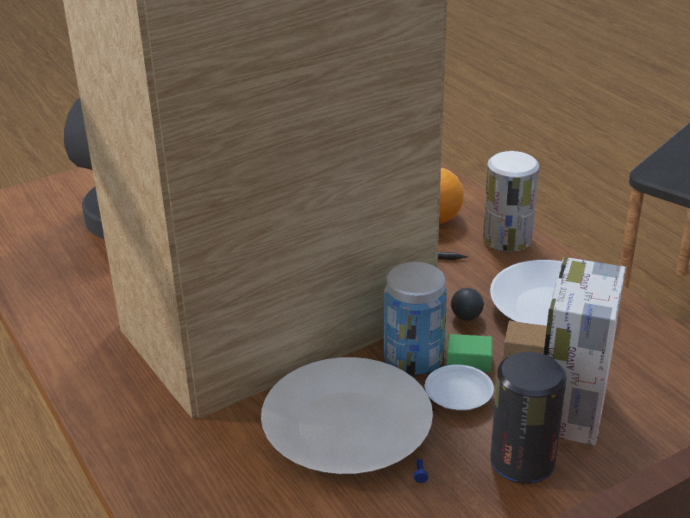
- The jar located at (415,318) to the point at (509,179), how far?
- 29 cm
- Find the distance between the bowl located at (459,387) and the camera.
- 116 cm
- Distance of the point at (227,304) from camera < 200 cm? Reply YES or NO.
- YES
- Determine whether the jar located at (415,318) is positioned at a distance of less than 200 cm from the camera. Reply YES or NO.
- YES
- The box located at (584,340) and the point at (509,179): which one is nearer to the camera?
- the box located at (584,340)
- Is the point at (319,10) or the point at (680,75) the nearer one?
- the point at (319,10)
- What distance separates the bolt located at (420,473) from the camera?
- 103 cm
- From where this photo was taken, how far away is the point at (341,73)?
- 102 cm
